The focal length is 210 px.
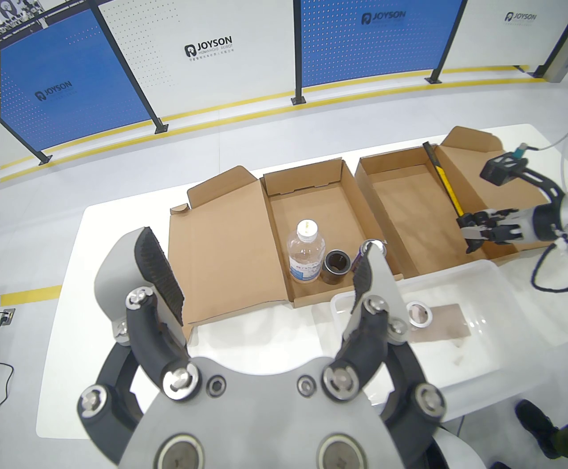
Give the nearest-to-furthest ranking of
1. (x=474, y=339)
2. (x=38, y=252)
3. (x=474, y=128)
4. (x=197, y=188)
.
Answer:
(x=474, y=339) < (x=197, y=188) < (x=38, y=252) < (x=474, y=128)

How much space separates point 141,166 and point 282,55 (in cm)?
165.0

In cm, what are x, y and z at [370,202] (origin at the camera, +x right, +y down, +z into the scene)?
(24.9, -8.6, 51.7)

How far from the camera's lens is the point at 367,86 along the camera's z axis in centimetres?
222.1

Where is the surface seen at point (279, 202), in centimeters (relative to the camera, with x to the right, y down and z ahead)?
(2.8, -9.3, 56.7)

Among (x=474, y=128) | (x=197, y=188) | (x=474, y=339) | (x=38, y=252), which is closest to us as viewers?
(x=474, y=339)

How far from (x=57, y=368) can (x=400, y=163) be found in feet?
3.194

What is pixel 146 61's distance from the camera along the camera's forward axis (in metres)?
1.730

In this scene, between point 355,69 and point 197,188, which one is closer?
point 197,188

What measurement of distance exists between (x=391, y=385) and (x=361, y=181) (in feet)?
1.449

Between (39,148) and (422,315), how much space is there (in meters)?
3.551

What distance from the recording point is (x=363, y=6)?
1.582m

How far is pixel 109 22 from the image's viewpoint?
145.3 centimetres

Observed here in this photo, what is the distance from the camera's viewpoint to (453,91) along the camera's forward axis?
2070 millimetres

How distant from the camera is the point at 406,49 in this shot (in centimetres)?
192.2

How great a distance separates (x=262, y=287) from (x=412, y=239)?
1.184ft

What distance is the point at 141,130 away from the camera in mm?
2248

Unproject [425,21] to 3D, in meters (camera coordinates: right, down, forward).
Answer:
(1.424, -1.955, 1.717)

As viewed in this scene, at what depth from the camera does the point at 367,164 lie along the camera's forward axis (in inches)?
21.45

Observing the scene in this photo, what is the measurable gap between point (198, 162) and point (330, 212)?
5.539 feet

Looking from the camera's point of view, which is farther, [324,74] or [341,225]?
[324,74]

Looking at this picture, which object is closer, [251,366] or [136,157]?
[251,366]

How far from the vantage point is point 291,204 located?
0.558 m
